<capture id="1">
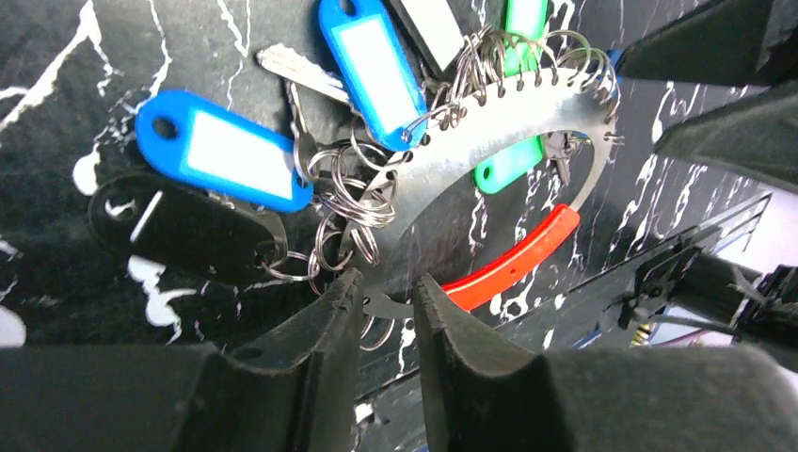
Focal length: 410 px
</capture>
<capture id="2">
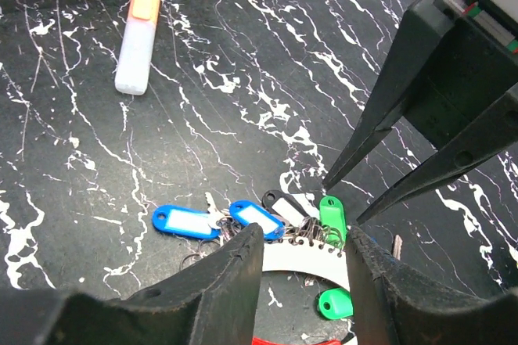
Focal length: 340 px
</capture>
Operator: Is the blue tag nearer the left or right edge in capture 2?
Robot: left
